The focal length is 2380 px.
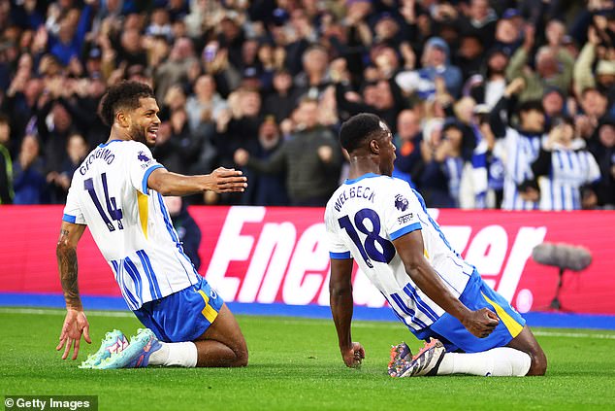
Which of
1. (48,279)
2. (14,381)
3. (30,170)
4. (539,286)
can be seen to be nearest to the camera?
(14,381)

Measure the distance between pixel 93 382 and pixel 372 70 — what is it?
21.8 meters

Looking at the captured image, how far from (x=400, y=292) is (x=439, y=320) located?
0.34 metres

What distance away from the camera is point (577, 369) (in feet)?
61.9

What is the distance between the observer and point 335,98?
118ft

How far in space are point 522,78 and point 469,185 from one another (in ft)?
8.16

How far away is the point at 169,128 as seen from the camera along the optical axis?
127 feet

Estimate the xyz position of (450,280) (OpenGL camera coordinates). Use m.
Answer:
(1.01, -0.53, -16.77)

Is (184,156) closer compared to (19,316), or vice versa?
(19,316)

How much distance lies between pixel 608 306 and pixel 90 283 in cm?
850

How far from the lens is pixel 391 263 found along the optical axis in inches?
663

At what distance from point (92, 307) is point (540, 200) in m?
6.21

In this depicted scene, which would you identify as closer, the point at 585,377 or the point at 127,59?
the point at 585,377

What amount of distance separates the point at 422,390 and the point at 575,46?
21245 millimetres

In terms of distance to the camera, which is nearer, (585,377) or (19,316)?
(585,377)

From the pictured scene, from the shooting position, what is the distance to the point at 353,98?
35.5 metres

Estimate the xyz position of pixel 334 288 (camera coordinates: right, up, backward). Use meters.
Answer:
(0.20, -0.61, -17.77)

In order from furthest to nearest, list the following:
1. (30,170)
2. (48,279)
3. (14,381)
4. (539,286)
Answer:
(30,170) > (48,279) > (539,286) > (14,381)

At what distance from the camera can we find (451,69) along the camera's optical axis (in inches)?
1417

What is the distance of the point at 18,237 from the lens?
34219mm

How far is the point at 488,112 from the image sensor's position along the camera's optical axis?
1320 inches

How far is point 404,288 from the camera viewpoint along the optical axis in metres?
16.8

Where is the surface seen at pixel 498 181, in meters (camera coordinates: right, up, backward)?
(2.63, 0.33, -32.91)
